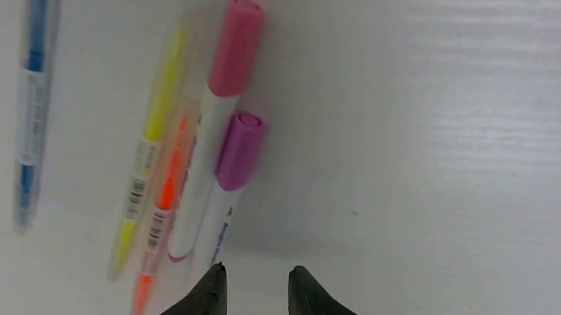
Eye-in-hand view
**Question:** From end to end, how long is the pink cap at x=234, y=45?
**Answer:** 3.2 centimetres

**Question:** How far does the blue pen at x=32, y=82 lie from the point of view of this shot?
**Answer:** 16.1 centimetres

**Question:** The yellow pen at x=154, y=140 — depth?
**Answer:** 16.6 centimetres

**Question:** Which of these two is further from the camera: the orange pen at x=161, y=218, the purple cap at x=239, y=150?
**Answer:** the orange pen

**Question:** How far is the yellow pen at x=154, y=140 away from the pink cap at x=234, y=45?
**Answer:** 5.3 centimetres

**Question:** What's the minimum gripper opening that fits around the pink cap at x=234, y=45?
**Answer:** 1.3 centimetres

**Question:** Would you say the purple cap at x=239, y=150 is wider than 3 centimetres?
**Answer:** no

